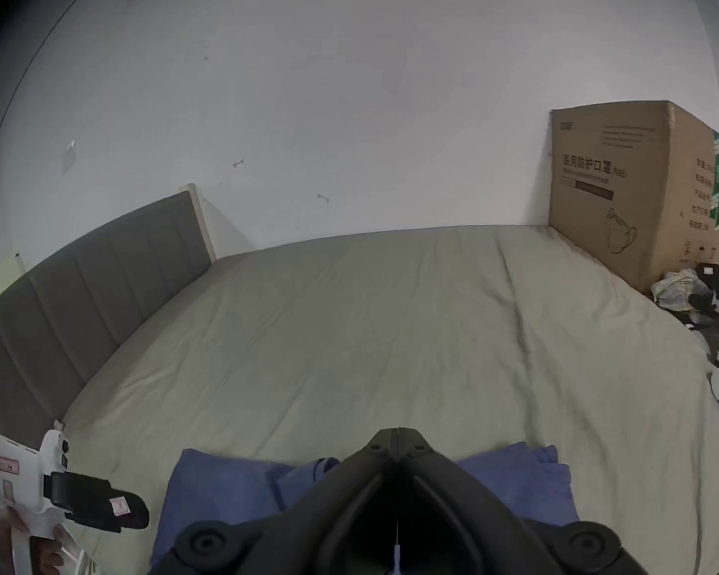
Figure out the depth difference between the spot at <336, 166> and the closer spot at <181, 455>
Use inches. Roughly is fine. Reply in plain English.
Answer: Around 28 in, I think.
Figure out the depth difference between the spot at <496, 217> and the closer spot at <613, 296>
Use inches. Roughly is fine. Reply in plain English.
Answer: Around 22 in, I think.
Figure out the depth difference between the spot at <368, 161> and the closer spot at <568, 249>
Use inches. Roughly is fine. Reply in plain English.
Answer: Around 11 in, I think.
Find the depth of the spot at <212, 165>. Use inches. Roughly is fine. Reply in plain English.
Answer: About 41 in from the camera.
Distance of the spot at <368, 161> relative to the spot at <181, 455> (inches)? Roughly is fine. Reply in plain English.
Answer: Around 40 in, point to point.
